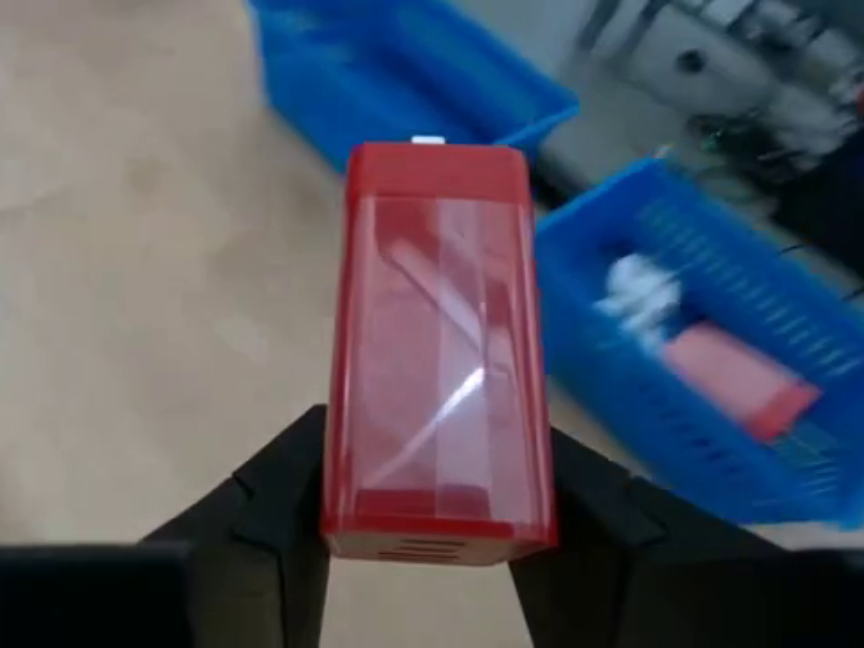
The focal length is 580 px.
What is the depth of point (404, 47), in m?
0.37
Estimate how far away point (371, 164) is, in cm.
7.9
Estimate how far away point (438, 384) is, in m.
0.07
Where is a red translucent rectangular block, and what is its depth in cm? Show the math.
Position in the image: (440, 341)
Edge pixels: (335, 347), (540, 356)
Size in pixels = √((540 − 335)² + (356 − 347)²) = 205 px
Real size ≈ 2.5 cm
Distance from the camera = focal length × real size / size in pixels = 580 × 2.5 / 205 = 7.1 cm
